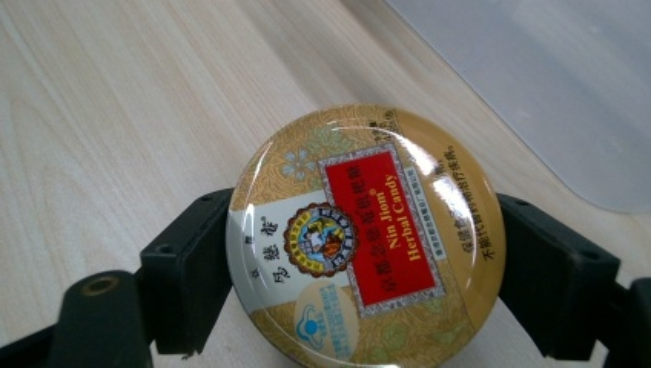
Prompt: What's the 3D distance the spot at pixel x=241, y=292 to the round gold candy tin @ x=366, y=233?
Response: 2.9 centimetres

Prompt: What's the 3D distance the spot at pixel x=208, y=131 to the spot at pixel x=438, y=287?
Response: 11.5 centimetres

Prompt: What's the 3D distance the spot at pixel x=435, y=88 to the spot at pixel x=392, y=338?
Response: 11.9 centimetres

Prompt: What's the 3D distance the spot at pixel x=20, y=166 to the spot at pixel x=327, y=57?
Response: 14.1 centimetres

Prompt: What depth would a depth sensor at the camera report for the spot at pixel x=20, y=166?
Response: 14.0 centimetres

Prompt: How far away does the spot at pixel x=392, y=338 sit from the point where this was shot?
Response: 6.7 centimetres

